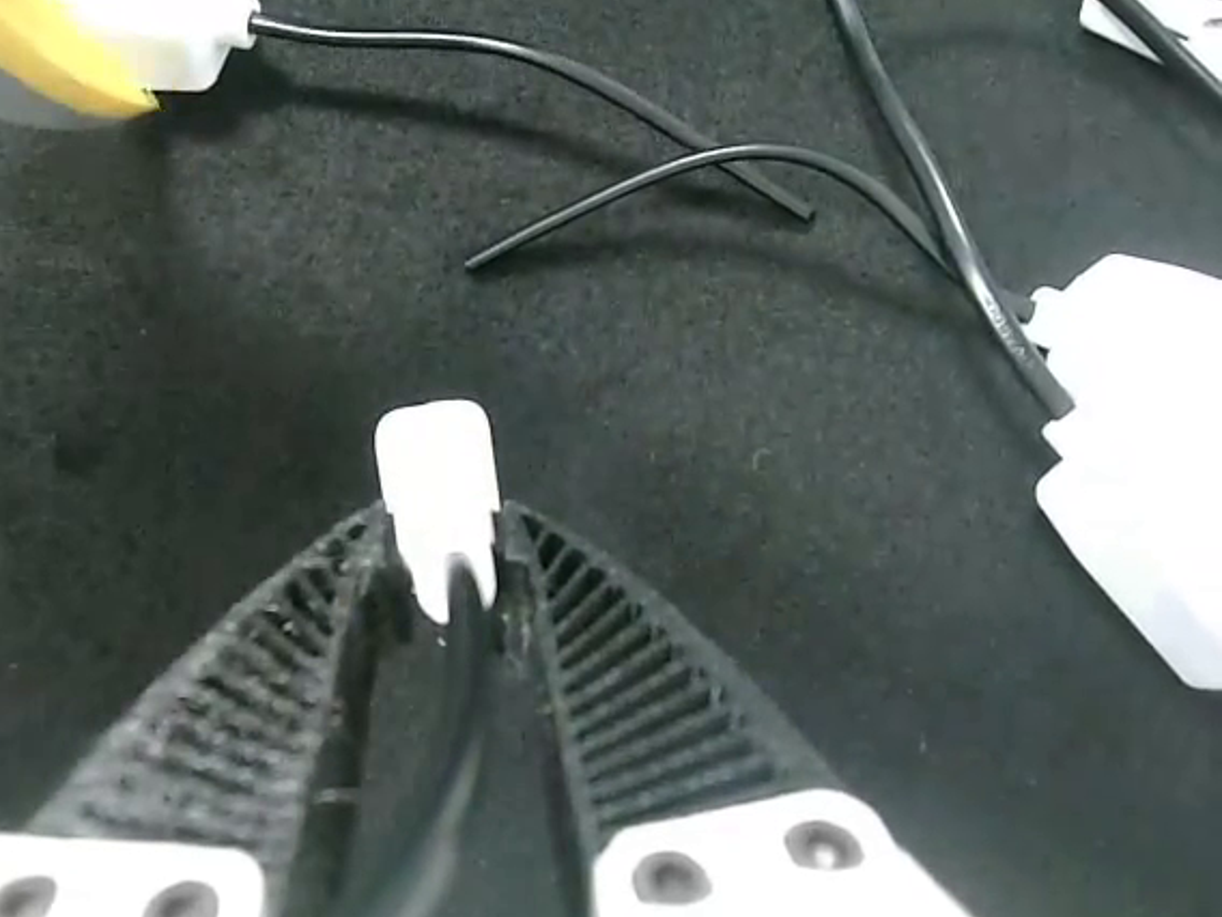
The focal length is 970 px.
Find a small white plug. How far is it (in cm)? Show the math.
Position in the image: (439, 455)
Edges: (391, 520), (499, 502)
Span in pixels = √((499 − 391)² + (520 − 502)²) = 109 px
Real span ≈ 1.5 cm
Depth = focal length × real span / span in pixels = 970 × 1.5 / 109 = 13.3 cm
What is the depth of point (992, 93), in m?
0.221
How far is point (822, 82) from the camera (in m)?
0.223
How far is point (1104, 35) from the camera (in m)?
0.224
